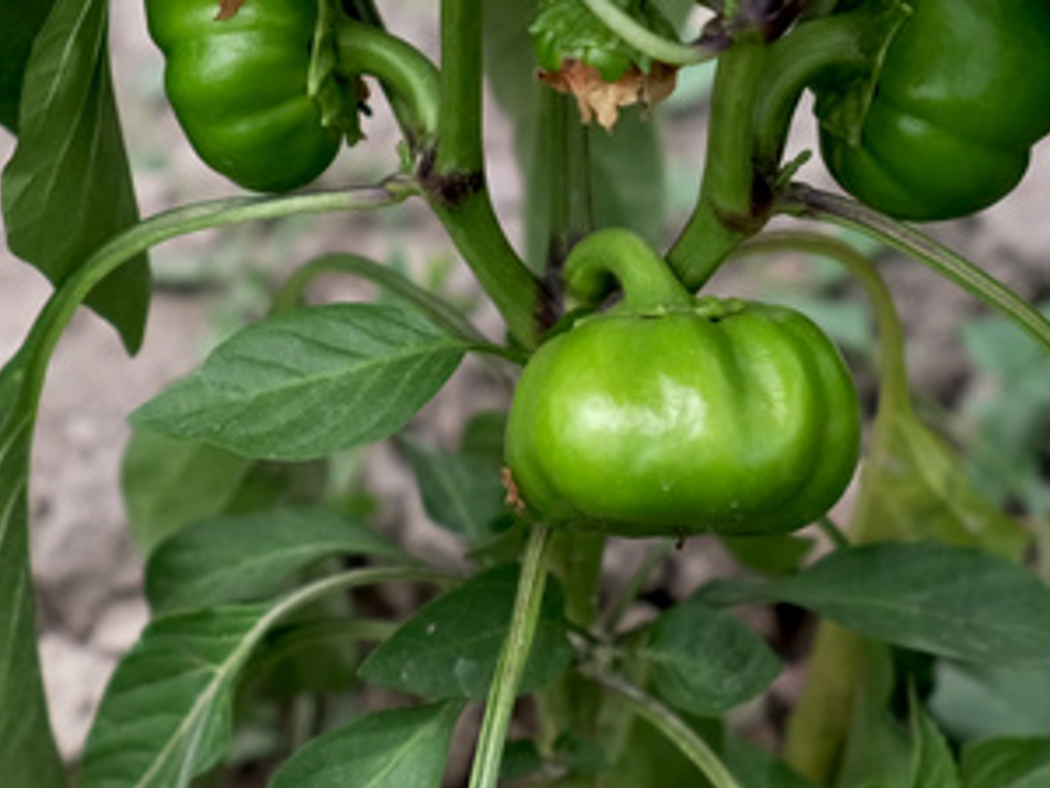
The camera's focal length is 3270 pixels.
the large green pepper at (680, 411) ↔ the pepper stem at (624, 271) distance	1.8 inches
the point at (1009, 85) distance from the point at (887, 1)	1.1 inches
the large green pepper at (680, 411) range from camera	22.4 inches
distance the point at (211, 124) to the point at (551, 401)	3.7 inches
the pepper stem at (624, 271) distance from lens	23.8 inches
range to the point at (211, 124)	24.5 inches
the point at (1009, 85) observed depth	23.7 inches
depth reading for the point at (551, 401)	22.7 inches
